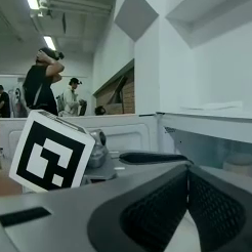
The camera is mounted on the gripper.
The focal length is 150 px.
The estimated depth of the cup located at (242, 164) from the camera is 10in.
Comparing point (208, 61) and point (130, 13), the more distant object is point (130, 13).
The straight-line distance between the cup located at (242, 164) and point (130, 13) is 37in.
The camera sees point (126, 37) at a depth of 59in.
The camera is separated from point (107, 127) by 14in.
